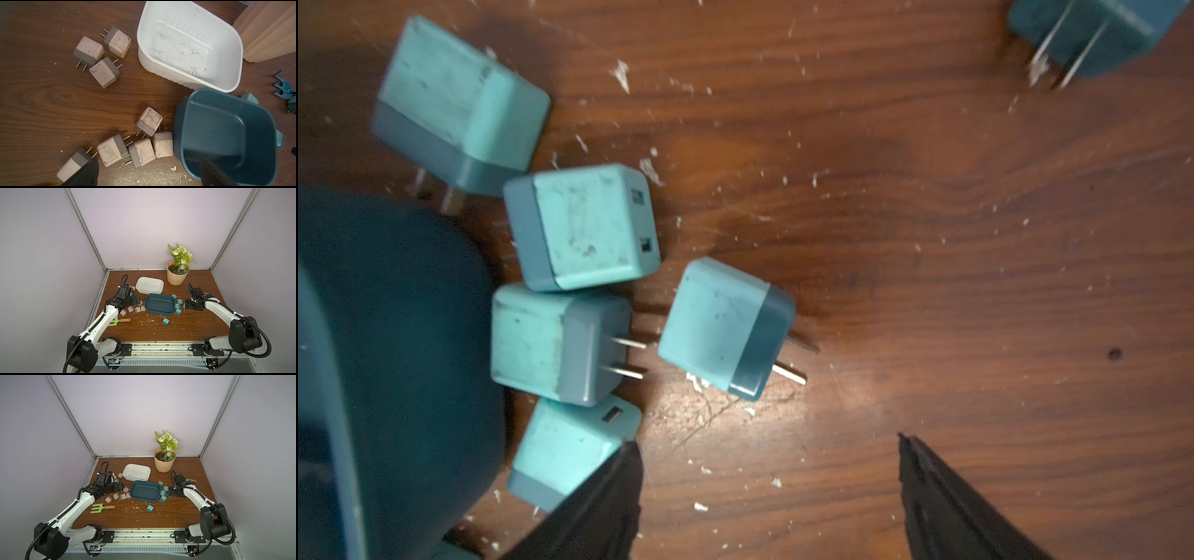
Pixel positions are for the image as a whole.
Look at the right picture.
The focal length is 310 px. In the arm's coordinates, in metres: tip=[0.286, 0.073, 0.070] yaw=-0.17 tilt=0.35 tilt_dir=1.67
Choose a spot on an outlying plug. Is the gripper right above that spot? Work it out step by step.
Outlying plug: pixel (727, 327)
Spot straight below the gripper: (774, 378)
Error right in the image ≈ -0.017 m
Error up in the image ≈ 0.033 m
Image right, in the arm's axes = (cos(yaw), sin(yaw)) = (cos(-0.17), sin(-0.17)) = (0.986, -0.169)
Image up, in the arm's axes = (-sin(yaw), cos(yaw)) = (0.169, 0.986)
Move = error right * image right + error up * image up = -0.017 * (0.986, -0.169) + 0.033 * (0.169, 0.986) = (-0.011, 0.035) m
Goal = tip + move = (0.286, 0.073) + (-0.011, 0.035) = (0.275, 0.108) m
Length of the move = sqrt((-0.011)^2 + 0.035^2) = 0.037 m
Lined up (within 0.02 m)? 0.037 >= 0.02, so no
